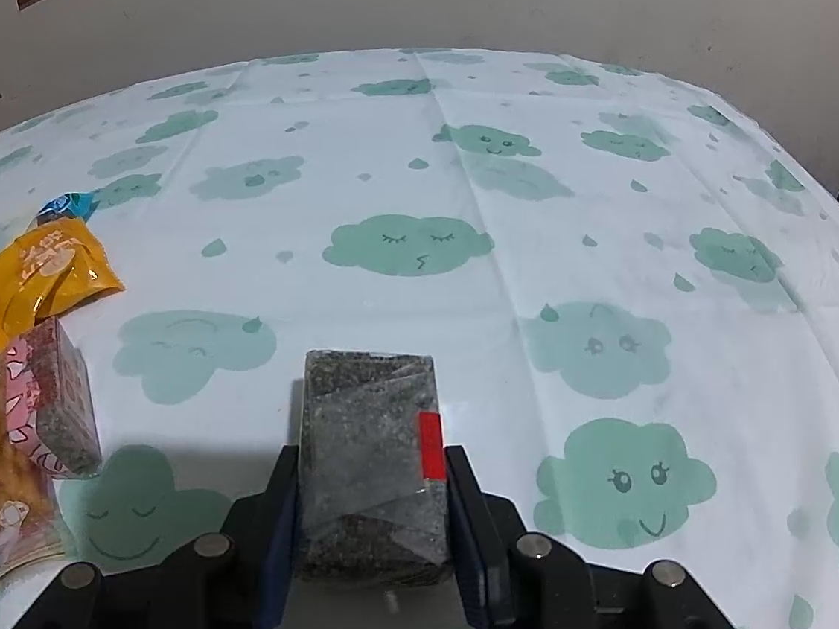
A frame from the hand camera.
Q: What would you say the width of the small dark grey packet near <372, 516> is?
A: 2.8 centimetres
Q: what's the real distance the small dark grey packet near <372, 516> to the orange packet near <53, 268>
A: 17.5 centimetres
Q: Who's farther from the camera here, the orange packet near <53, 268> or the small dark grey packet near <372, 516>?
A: the orange packet
